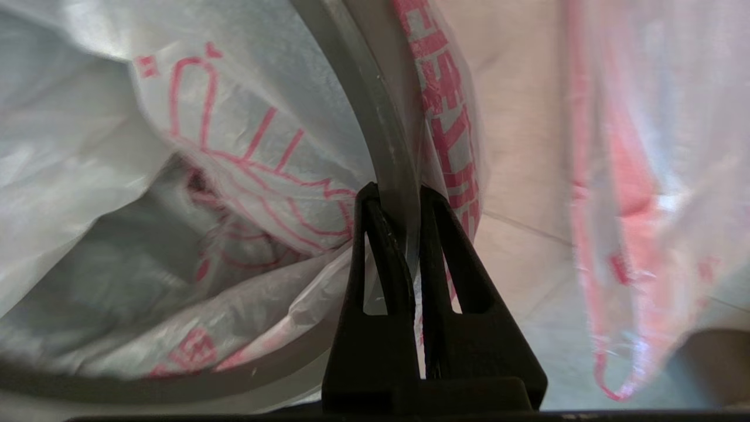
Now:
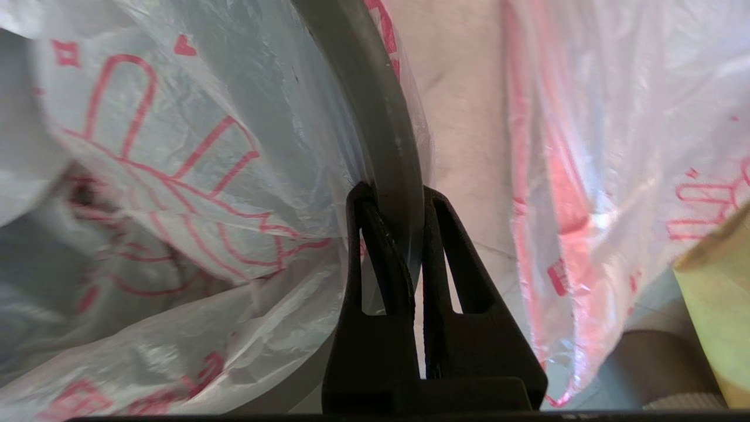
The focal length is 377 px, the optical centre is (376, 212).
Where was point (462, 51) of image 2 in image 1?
[517, 29]
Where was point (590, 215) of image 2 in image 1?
[656, 197]
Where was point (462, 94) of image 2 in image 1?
[517, 74]
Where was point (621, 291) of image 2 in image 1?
[691, 278]
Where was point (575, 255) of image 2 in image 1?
[637, 239]
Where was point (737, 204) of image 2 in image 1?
out of view
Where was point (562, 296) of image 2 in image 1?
[624, 284]
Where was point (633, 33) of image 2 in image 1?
out of view
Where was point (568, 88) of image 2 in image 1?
[632, 61]
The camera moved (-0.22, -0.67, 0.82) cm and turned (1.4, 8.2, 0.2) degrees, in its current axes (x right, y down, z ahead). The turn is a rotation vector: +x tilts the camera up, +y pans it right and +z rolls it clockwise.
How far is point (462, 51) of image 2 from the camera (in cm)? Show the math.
Same point in image 1: (517, 29)
Lens distortion: small
Corrected for the turn = (517, 29) rotated by (-1.4, -8.2, -0.2) degrees = (456, 47)
Disparity in x = 456 - 462 = -6 px, too small to triangulate
Estimated depth ~ 31.4 cm
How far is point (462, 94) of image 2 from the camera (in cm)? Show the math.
Same point in image 1: (517, 74)
Lens distortion: small
Corrected for the turn = (517, 74) rotated by (-1.4, -8.2, -0.2) degrees = (457, 89)
Disparity in x = 457 - 462 = -5 px, too small to triangulate
Estimated depth ~ 34.1 cm
